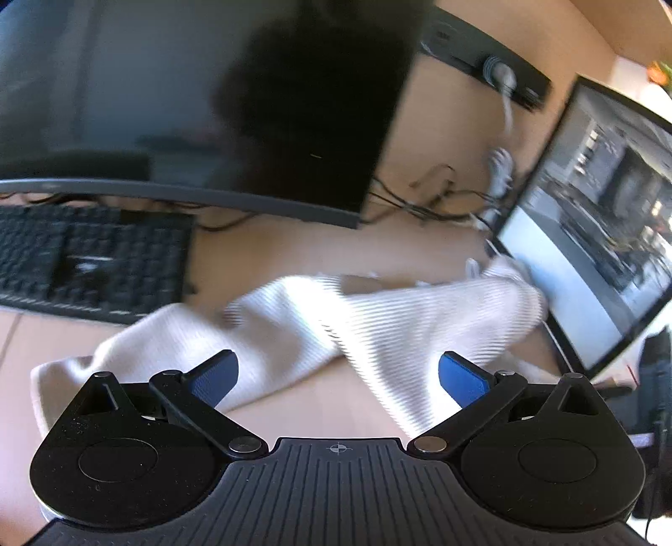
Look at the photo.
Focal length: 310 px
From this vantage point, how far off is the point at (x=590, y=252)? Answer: 14.3 in.
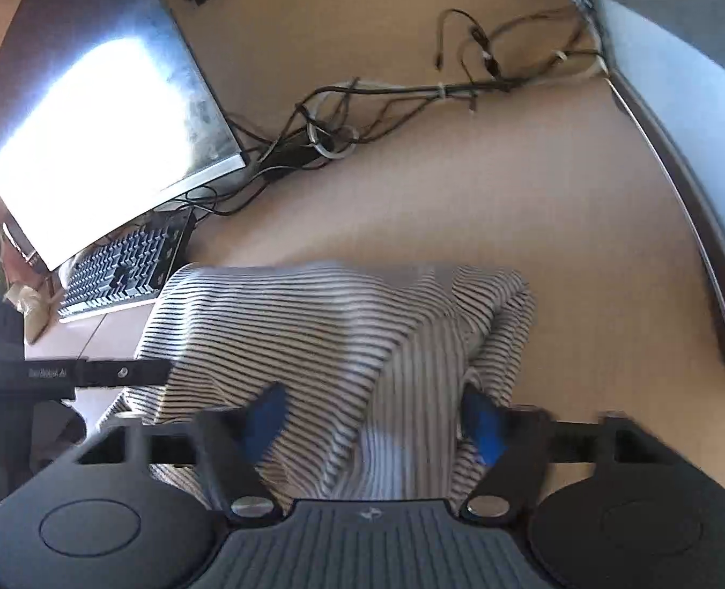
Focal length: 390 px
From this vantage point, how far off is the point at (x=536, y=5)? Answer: 13.3 in.
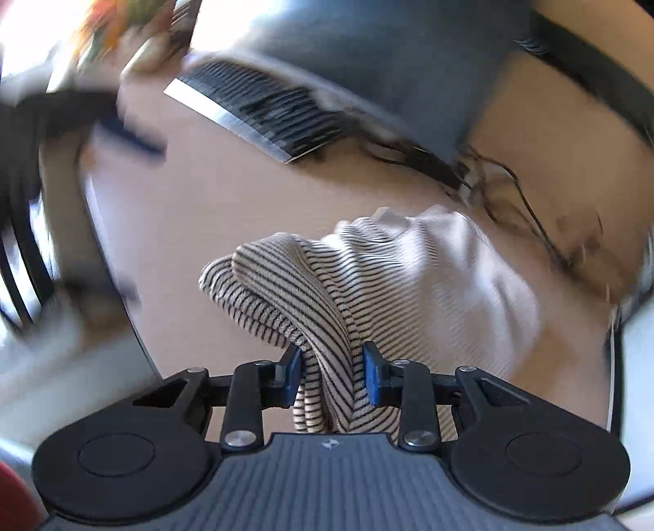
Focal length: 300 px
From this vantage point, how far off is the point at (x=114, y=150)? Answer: 13.2 in.
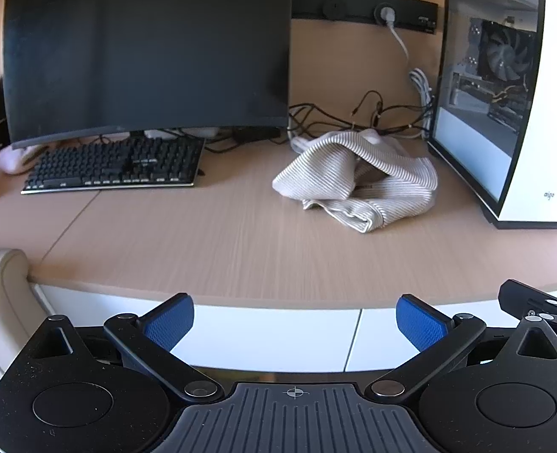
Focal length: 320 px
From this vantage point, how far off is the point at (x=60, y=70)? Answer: 19.3 in.
